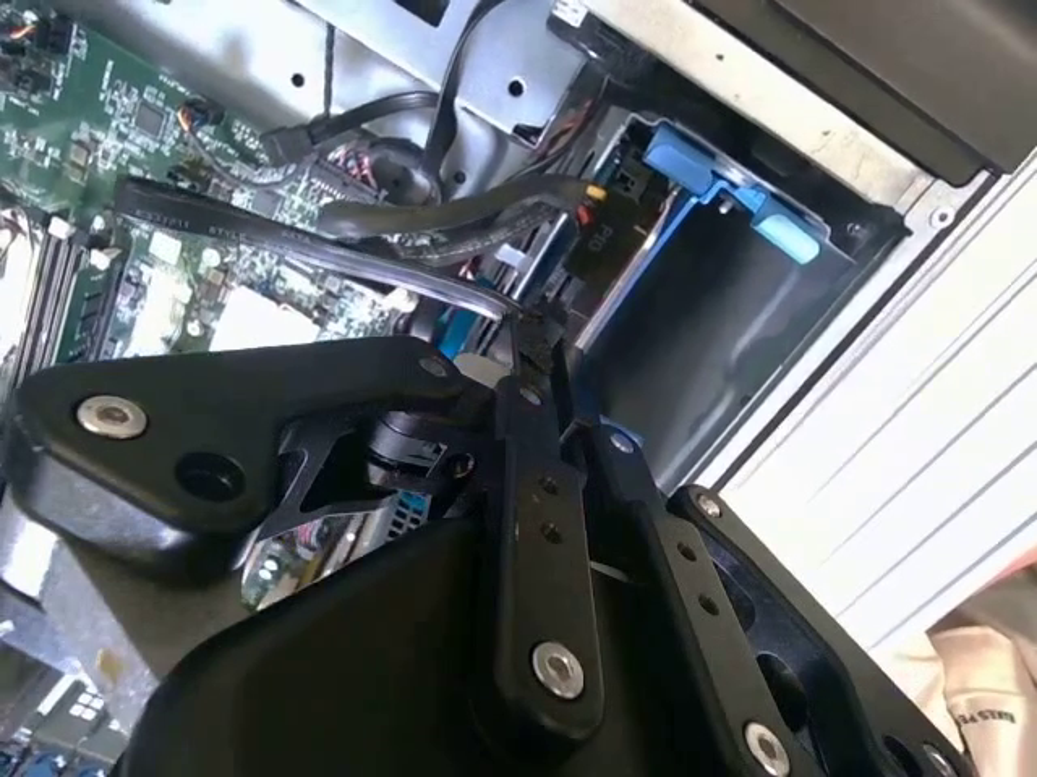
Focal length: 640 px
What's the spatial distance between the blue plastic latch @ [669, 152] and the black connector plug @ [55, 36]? 272 millimetres
